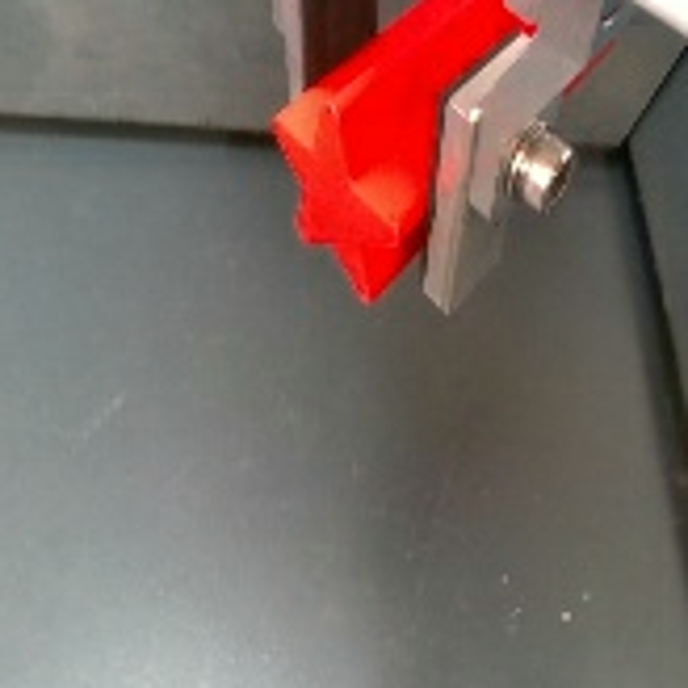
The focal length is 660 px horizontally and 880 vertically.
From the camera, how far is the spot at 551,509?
189 mm

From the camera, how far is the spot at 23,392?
204 mm

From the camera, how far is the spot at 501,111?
108 mm

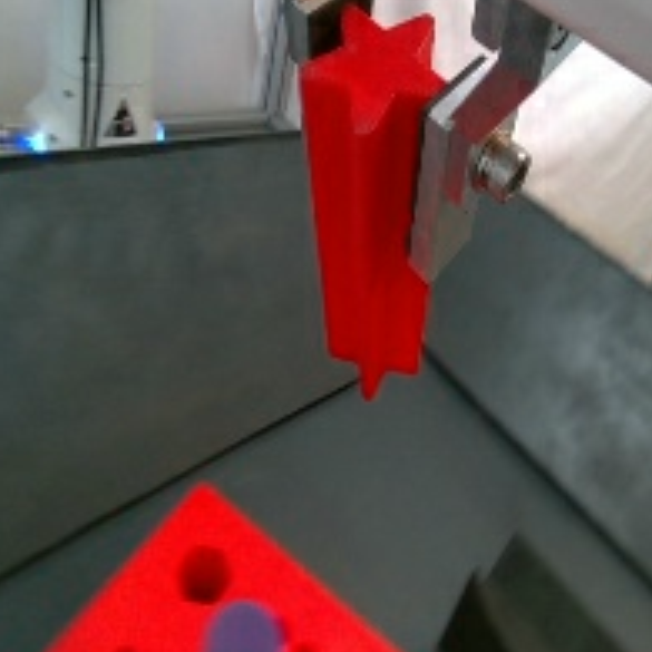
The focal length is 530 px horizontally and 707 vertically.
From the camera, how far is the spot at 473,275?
657 mm

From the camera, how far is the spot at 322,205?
128 mm

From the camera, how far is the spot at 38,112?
604 mm

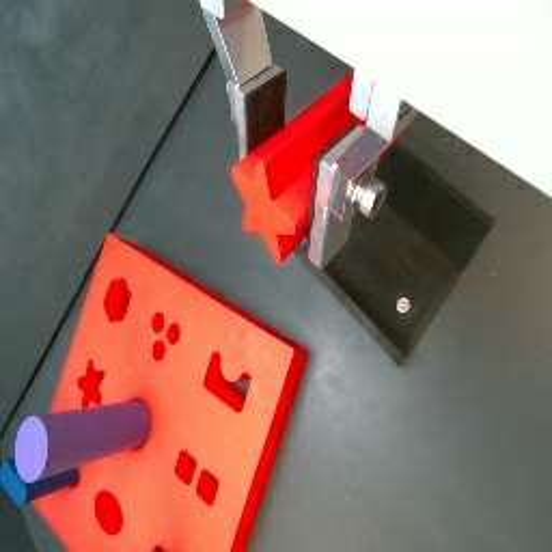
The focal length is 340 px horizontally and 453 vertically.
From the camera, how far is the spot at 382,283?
295 mm

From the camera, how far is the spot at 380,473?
283 mm

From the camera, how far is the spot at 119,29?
363 mm

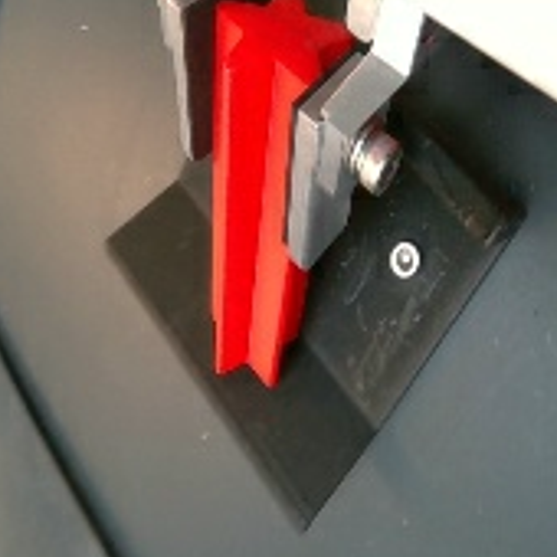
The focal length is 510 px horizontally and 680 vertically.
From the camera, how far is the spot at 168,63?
238 mm

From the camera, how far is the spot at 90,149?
265 mm

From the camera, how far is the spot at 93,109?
262 mm

